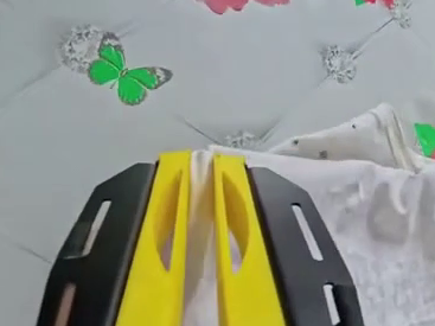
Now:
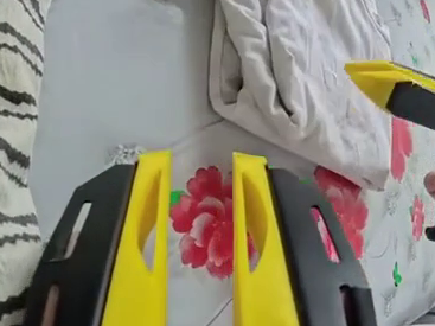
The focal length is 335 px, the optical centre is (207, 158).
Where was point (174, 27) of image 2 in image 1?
hidden
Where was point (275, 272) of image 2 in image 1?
moved
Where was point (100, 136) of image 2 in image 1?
out of view
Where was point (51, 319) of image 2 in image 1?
on the gripper
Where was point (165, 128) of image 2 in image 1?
out of view
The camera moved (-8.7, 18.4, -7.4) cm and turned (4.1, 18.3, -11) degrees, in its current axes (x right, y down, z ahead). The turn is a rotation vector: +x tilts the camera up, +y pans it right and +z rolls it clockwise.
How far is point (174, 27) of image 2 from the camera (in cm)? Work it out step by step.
Match in image 1: hidden, so can't triangulate
Depth ~ 22.3 cm
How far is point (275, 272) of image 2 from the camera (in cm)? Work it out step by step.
Match in image 1: it moved, so can't triangulate
Depth ~ 7.8 cm
